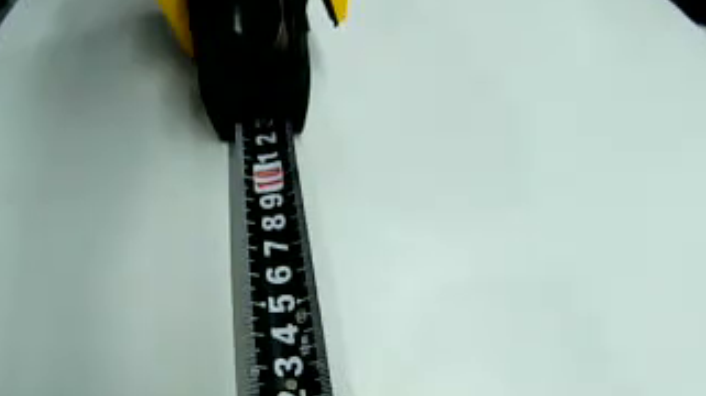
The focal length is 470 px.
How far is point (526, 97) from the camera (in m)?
0.21
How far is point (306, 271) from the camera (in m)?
0.15
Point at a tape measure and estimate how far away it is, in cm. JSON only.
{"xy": [287, 390], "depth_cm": 12.4}
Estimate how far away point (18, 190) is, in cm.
18.8
